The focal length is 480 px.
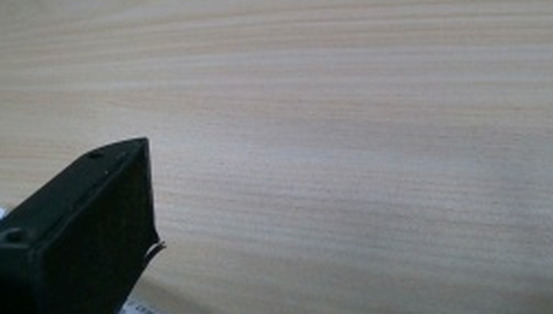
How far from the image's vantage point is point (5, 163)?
0.620ft

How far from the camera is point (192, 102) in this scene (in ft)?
0.58

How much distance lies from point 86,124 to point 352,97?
0.336 feet

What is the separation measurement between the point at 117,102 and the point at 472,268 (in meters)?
0.14

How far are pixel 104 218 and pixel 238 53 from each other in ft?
0.38

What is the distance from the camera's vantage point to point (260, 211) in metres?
0.15

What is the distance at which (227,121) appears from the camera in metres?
0.17

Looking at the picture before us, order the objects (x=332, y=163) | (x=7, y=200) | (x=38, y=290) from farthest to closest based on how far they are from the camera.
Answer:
(x=7, y=200) → (x=332, y=163) → (x=38, y=290)

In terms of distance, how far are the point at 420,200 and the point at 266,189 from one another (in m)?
0.05

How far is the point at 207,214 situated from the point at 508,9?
0.394 feet

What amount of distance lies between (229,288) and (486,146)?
3.28 inches

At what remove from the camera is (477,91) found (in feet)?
0.47

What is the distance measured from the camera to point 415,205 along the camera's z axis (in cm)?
13.2

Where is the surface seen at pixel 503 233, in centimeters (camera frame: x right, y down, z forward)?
(5.9, 2.0, 12.1)

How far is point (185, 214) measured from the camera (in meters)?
0.15

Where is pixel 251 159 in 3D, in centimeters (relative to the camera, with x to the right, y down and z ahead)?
(-0.8, 0.0, 15.6)

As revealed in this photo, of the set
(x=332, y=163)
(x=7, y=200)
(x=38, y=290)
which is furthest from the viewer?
(x=7, y=200)

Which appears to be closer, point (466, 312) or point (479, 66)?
point (466, 312)

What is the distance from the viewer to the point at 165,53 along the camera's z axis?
193 millimetres

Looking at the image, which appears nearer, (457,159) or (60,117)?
(457,159)

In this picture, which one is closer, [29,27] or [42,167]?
[42,167]

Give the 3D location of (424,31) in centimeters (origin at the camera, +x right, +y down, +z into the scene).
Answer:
(5.1, -4.3, 15.9)

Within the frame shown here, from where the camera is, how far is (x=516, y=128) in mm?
133
